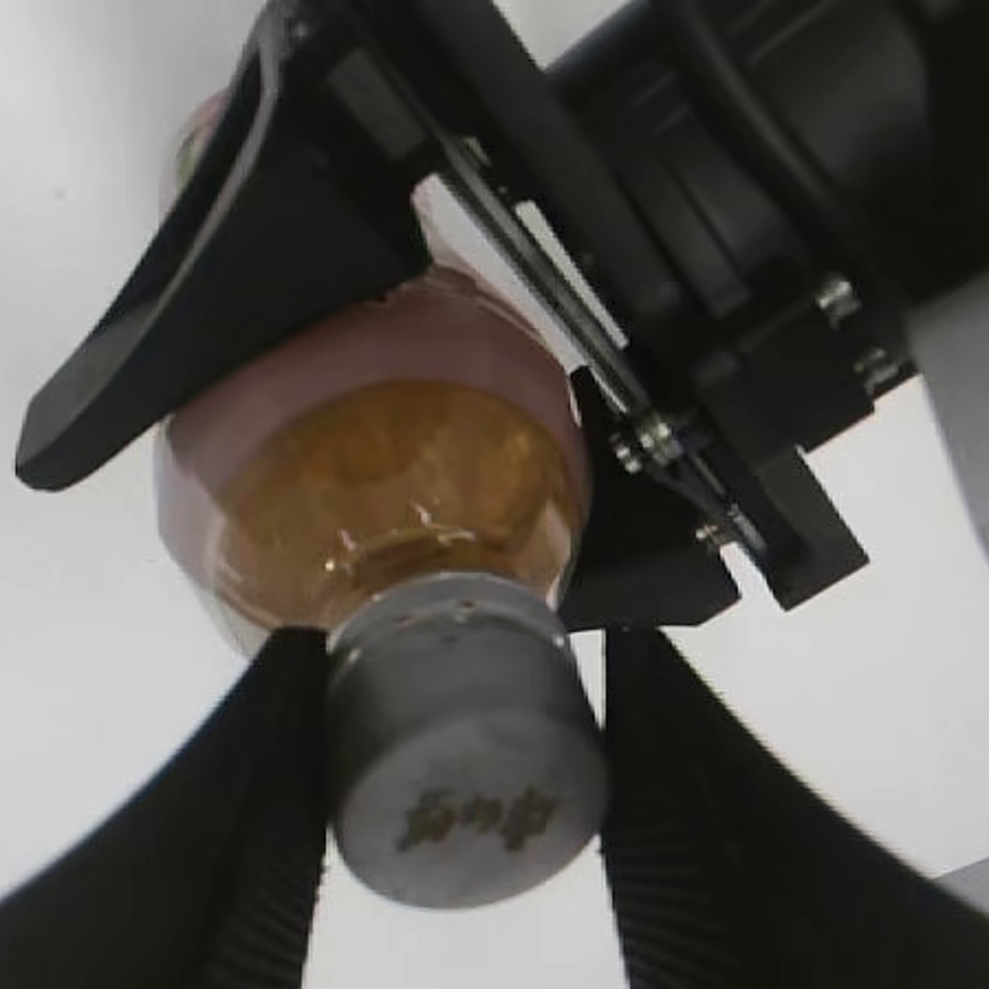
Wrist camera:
Operator: In this image, is the cap at (468,758) narrower than 15 millimetres?
Robot: nope
Operator: distance camera the cap at (468,758)
Give it in mm. A rough figure will do. Number only.
Robot: 104
